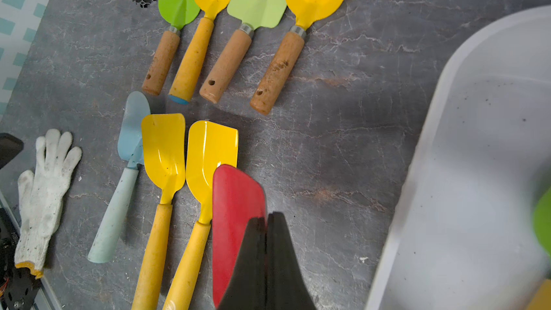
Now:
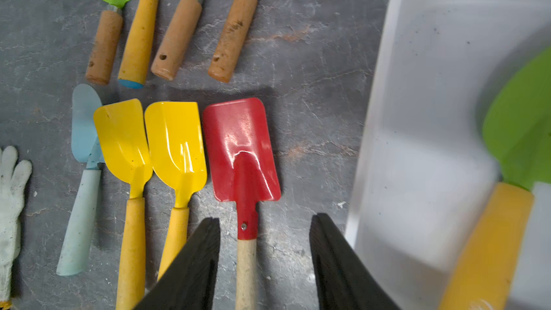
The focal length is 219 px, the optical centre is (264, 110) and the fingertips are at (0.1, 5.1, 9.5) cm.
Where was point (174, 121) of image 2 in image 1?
[212, 141]
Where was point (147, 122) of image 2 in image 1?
[190, 137]
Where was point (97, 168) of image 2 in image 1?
[136, 168]
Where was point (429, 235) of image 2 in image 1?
out of view
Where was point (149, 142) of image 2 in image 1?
[187, 155]
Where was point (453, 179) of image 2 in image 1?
[492, 263]
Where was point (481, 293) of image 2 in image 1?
out of view
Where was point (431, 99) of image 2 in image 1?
[476, 171]
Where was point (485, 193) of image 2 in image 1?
[530, 287]
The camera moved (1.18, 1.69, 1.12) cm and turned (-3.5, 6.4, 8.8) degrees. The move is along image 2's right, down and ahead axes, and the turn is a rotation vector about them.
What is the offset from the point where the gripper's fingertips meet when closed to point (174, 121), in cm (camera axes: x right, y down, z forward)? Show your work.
Match in image 1: (212, 141)
Lens distortion: small, but non-square pixels can throw off triangulation
Depth by eye ≈ 22.6 cm
Right of the camera = (x − centre x) × depth / focal length = (174 − 264) × 22.6 / 219 = -9.3 cm
Down from the camera = (y − centre y) × depth / focal length = (121 − 110) × 22.6 / 219 = 1.1 cm
Offset = (right, down, depth) − fingertips = (-9.3, 1.1, 22.6) − (0.1, 5.1, 9.5) = (-9.4, -4.0, 13.1) cm
If I closed now, would that point be between the fingertips? no
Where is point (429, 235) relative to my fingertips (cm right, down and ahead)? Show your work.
Match in image 1: out of view, so can't triangulate
Depth by eye ≈ 16.3 cm
Right of the camera ≈ 12.3 cm
Down from the camera ≈ 8.8 cm
Offset = (right, down, depth) − fingertips = (12.3, 8.8, 16.3) − (0.1, 5.1, 9.5) = (12.2, 3.7, 6.8) cm
If I closed now, would that point be between the fingertips? no
